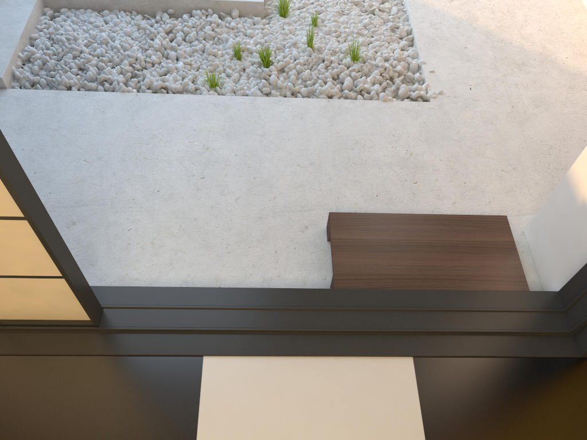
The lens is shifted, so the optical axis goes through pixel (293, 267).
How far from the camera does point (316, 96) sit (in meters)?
2.50

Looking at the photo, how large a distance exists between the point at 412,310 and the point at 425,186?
2.38 ft

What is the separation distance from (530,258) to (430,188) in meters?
0.49

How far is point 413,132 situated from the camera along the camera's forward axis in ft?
7.75

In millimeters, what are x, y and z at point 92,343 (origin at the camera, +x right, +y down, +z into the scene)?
(-628, 236, 1576)

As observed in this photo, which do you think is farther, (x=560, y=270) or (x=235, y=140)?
(x=235, y=140)

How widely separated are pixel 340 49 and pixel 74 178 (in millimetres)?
1514

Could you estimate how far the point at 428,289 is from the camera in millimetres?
1790

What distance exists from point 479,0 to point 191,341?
270 cm

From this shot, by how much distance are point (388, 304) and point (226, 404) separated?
2.05ft

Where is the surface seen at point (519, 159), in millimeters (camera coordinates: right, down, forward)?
(1029, -493, 2303)

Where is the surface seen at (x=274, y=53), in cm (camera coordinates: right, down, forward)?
(-10, -112, 264)

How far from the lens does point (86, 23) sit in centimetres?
270

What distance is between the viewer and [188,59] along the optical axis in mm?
2601

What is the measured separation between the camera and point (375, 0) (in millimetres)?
2987

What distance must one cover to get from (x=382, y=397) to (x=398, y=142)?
4.15 ft

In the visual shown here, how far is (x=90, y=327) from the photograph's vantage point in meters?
1.59

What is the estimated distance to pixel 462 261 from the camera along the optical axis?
1.86 metres

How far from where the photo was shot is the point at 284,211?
6.80 ft

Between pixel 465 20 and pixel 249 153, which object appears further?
pixel 465 20

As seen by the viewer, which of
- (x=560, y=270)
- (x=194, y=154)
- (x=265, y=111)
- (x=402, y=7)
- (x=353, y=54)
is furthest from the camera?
(x=402, y=7)

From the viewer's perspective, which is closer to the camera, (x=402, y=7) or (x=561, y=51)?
(x=561, y=51)

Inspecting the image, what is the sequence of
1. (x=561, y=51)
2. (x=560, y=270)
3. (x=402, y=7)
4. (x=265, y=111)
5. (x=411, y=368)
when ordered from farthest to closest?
1. (x=402, y=7)
2. (x=561, y=51)
3. (x=265, y=111)
4. (x=560, y=270)
5. (x=411, y=368)
